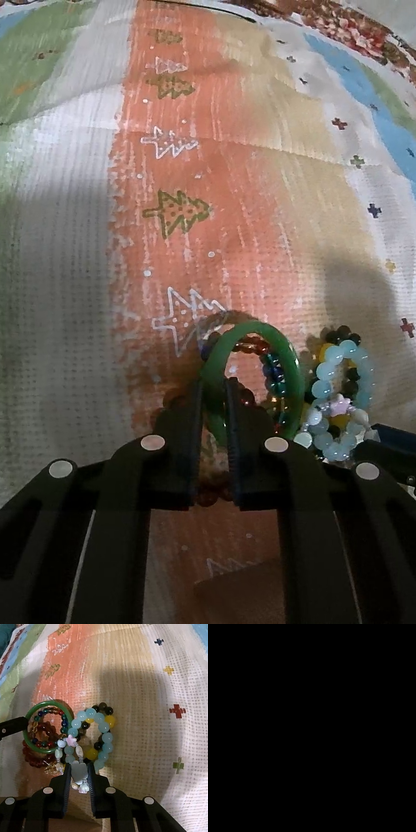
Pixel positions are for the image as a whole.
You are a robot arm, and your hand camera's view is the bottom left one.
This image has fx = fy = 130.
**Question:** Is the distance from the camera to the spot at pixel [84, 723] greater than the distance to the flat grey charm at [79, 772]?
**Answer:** Yes.

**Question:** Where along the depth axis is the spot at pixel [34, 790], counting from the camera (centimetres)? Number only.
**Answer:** 15.6

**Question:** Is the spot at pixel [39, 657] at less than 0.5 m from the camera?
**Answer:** Yes.

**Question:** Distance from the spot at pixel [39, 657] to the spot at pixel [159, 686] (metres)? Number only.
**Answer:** 0.263

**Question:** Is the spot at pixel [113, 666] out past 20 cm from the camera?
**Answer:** No.

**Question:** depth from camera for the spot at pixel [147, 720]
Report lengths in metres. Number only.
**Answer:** 0.129

